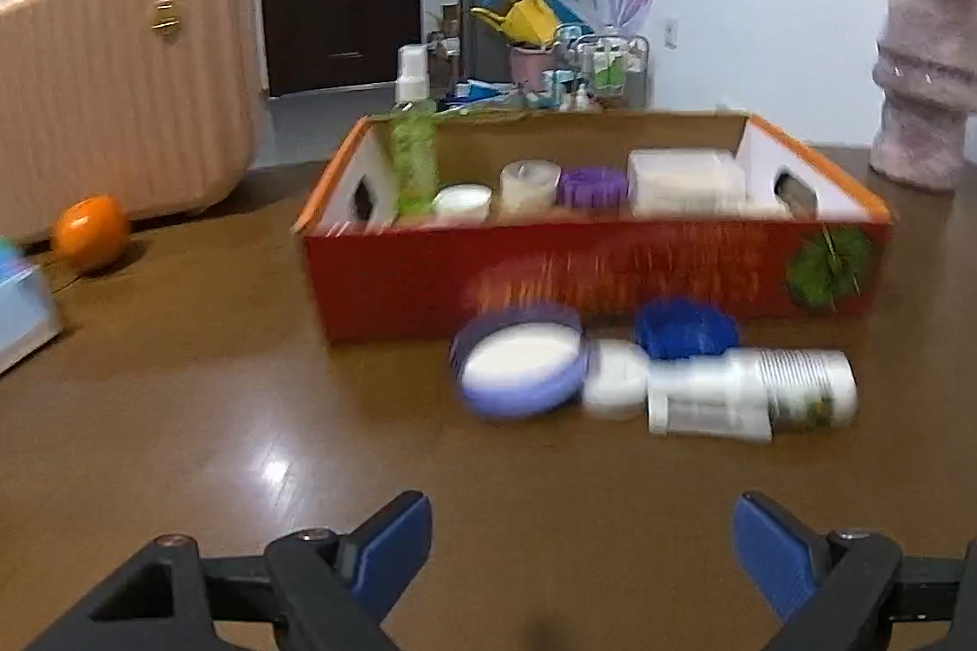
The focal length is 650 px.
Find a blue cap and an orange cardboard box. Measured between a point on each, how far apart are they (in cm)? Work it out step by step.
Blue cap: at (687, 328), depth ≈ 32.3 cm
Orange cardboard box: at (588, 280), depth ≈ 33.0 cm
Offset in the image plane ≈ 5.6 cm
Depth offset = 33.0 − 32.3 = 0.7 cm
Straight-line distance = √(offset in the image plane² + depth offset²) = √(5.6² + 0.7²) = 5.6 cm
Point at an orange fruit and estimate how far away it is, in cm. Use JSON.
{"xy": [90, 233], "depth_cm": 37.4}
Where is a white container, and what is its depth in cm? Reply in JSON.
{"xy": [685, 181], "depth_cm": 46.6}
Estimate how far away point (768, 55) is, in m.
1.296
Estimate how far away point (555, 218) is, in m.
0.307
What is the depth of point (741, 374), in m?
0.282
